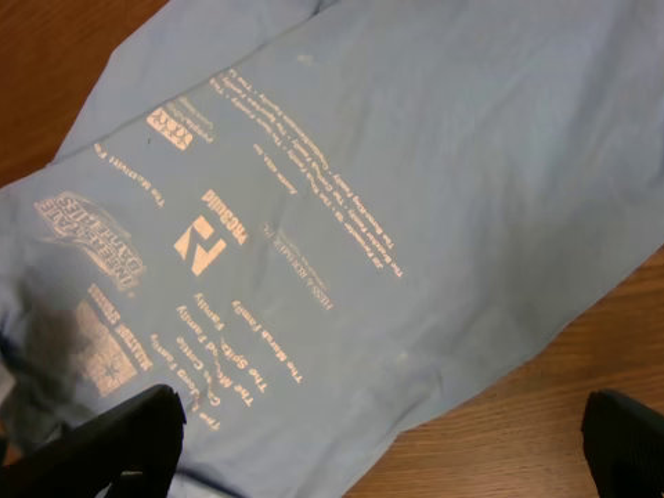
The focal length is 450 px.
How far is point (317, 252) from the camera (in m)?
0.355
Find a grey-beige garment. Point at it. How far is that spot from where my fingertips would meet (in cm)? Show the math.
Where the fingertips would meet: pixel (380, 411), depth ≈ 9.5 cm
Grey-beige garment: pixel (332, 237), depth ≈ 35.0 cm
Ahead = object depth - fingertip depth = 35.0 - 9.5 = 25.5 cm
Right of the fingertips ≈ -3.8 cm
Down from the fingertips ≈ -4.3 cm
Distance = sqrt(ahead^2 + right^2 + down^2) = sqrt(25.5^2 + (-3.8)^2 + (-4.3)^2) = 26.1 cm
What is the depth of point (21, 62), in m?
0.430
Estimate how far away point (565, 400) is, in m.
0.310
